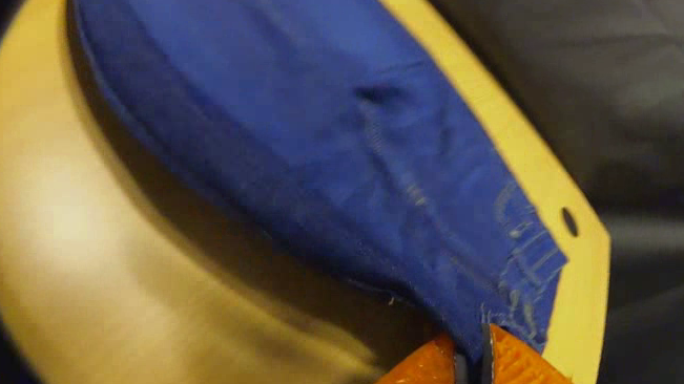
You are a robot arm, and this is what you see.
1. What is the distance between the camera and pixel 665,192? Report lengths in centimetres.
38.7 centimetres
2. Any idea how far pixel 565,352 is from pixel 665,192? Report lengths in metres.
0.413 metres
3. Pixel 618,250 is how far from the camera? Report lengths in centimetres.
49.8 centimetres
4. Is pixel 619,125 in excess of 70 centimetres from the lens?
no
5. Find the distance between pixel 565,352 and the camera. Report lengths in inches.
10.3 inches
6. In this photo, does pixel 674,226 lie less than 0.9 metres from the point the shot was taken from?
yes
